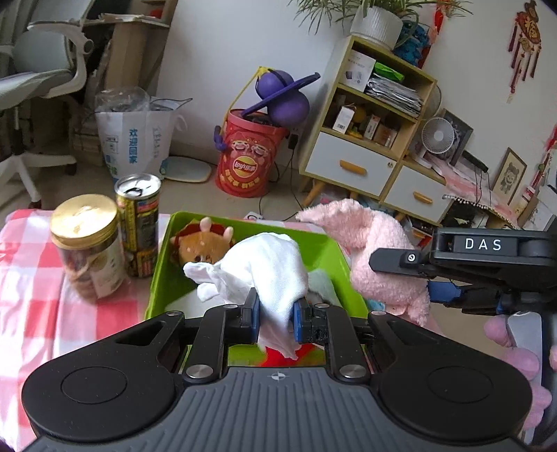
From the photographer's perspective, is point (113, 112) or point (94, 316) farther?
point (113, 112)

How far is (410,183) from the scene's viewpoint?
1.050 metres

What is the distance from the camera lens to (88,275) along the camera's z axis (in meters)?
0.227

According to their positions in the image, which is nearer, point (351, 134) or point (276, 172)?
point (351, 134)

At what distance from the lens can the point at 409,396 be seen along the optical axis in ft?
0.151

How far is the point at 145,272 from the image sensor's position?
309 millimetres

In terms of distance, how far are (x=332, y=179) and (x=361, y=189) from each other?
143 mm

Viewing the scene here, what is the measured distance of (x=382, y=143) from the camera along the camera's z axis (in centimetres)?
106.5

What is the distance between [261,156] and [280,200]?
0.235 meters

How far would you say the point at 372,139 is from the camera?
1074mm

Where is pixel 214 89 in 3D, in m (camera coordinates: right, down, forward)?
(-0.302, -0.697, 1.085)

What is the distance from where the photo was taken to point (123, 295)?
0.281 m

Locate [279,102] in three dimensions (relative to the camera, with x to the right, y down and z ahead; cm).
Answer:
(0.8, -51.0, 91.1)

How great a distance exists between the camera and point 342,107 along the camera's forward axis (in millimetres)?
907

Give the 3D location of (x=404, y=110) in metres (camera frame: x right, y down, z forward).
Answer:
(0.494, -0.487, 0.846)

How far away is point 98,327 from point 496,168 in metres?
1.966

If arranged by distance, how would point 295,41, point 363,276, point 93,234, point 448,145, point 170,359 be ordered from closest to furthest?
point 170,359
point 363,276
point 93,234
point 295,41
point 448,145

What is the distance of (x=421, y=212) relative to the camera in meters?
1.135

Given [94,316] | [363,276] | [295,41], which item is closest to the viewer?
[363,276]

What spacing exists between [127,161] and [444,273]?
3.538ft

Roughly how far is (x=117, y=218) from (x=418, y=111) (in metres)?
1.066

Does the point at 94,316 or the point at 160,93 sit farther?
the point at 160,93

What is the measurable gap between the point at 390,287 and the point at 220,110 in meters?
1.220
